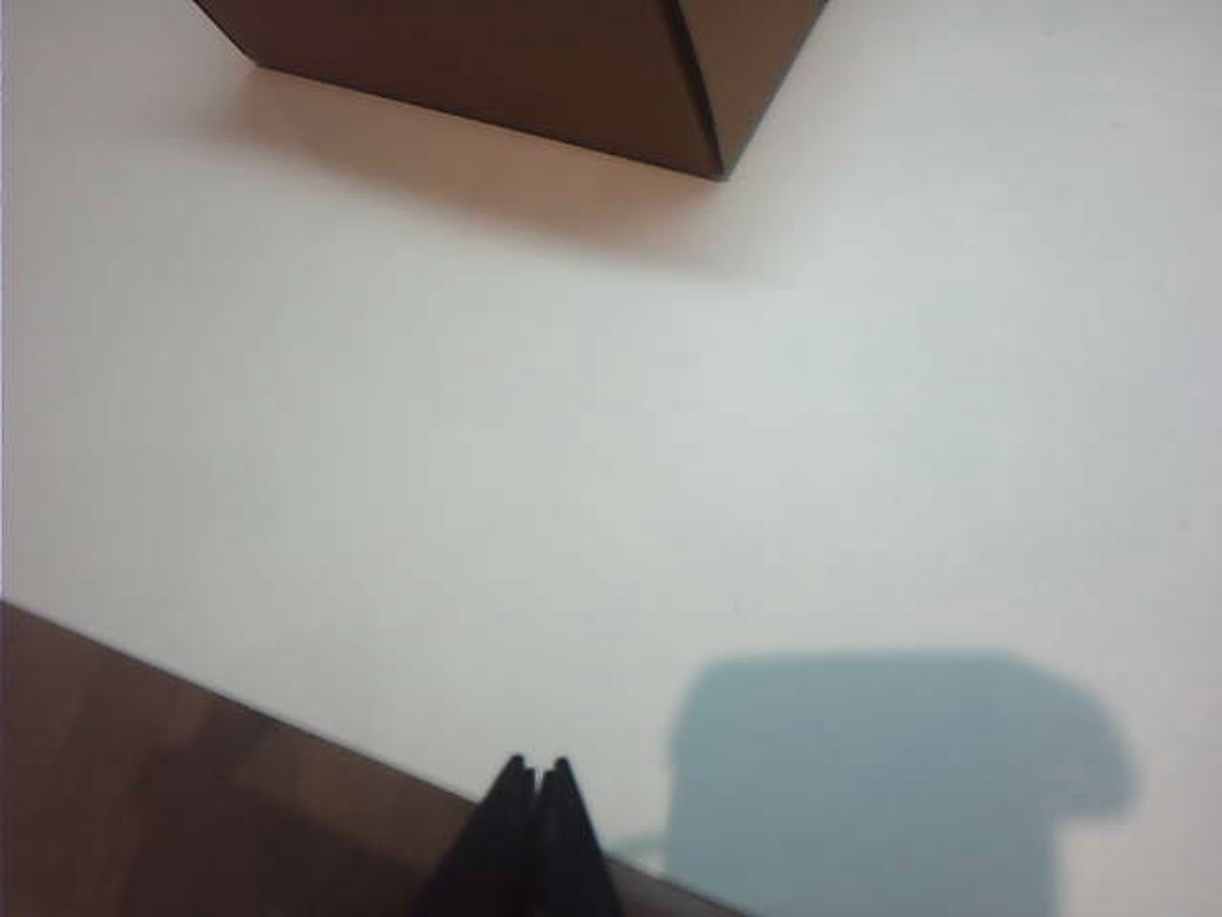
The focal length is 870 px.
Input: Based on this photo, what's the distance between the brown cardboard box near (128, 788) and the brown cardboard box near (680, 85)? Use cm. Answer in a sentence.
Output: It comes to 22.3 centimeters.
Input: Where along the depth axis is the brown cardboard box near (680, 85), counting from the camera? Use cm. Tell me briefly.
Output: Looks like 20.6 centimeters.
